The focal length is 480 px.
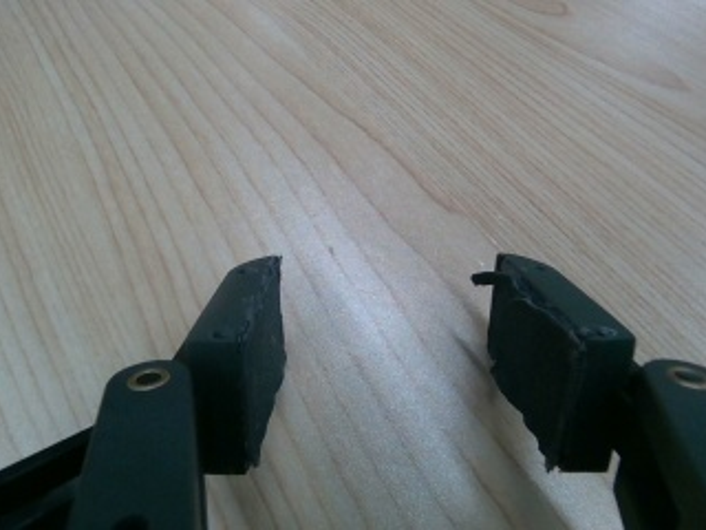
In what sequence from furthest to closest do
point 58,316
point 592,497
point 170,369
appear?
point 58,316 > point 592,497 > point 170,369

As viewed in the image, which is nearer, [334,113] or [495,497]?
[495,497]

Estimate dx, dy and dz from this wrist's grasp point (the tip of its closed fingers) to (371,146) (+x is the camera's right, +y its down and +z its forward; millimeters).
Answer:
(-2, -42, 31)

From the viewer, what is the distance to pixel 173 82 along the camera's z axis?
0.522ft

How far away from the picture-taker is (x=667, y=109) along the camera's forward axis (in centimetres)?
15.1

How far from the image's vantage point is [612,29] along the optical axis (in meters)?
0.172

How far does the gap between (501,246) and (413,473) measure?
0.199ft

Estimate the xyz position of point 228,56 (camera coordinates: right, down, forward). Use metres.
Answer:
(-0.044, -0.073, 0.166)

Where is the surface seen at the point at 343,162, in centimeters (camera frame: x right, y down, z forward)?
(-0.3, -3.0, 14.0)

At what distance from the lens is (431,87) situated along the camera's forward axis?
0.514 ft

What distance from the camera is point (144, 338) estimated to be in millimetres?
112

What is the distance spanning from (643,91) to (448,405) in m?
0.124

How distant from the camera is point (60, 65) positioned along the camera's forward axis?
164mm

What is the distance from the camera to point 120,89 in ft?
0.517

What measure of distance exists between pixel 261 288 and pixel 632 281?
0.303ft

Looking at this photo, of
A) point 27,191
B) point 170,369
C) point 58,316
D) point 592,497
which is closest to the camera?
point 170,369

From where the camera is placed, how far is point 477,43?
0.554 feet

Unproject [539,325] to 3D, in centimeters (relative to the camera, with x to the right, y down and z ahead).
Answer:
(2.9, 0.9, 7.5)

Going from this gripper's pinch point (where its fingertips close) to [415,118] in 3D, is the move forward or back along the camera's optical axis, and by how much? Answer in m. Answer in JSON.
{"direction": "forward", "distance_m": 0.037}

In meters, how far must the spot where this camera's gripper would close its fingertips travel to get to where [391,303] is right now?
0.005

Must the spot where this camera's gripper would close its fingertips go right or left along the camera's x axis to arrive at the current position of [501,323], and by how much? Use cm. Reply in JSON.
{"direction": "right", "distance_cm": 2.0}

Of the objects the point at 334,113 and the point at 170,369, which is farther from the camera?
the point at 334,113

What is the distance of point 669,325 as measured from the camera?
0.113 m

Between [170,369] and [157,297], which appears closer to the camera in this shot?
[170,369]

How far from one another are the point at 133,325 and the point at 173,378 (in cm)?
5.5

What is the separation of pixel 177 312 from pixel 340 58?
0.104 metres

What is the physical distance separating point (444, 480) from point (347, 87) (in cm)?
12.0
